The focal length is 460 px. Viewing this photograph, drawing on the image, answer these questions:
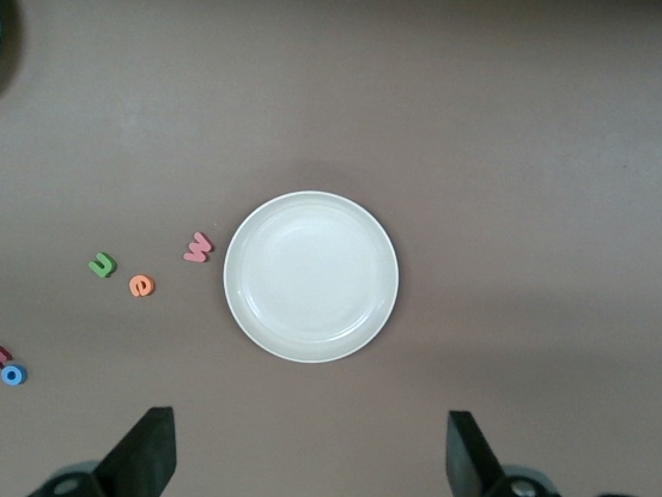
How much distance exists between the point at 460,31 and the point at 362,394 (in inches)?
17.43

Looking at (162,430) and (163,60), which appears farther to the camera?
(163,60)

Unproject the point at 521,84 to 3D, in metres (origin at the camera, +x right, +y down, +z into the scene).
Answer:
(0.217, -0.187, 0.521)

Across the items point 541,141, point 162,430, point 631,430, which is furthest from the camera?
point 631,430

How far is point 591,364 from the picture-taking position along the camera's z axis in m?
0.555

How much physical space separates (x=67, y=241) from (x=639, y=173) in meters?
0.685

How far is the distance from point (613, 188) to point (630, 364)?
0.713 ft

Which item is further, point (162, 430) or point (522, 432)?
point (522, 432)

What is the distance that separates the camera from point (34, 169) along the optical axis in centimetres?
55.7

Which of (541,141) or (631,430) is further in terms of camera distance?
(631,430)

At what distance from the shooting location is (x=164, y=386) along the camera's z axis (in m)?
0.583

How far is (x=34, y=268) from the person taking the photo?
57.3 centimetres

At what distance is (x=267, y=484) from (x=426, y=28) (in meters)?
0.589

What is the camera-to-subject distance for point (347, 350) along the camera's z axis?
1.796 feet

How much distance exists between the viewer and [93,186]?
0.557 meters

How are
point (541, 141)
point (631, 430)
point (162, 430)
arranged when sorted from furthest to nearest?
point (631, 430)
point (541, 141)
point (162, 430)

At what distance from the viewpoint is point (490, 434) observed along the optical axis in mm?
570

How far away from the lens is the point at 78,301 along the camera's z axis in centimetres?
57.5

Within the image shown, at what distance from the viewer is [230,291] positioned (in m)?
0.544

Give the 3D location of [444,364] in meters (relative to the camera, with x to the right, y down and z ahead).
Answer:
(0.140, 0.143, 0.563)

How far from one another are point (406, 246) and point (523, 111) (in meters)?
0.204

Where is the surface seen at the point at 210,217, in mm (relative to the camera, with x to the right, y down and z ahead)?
(-143, -37, 555)

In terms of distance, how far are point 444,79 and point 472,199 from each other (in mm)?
140
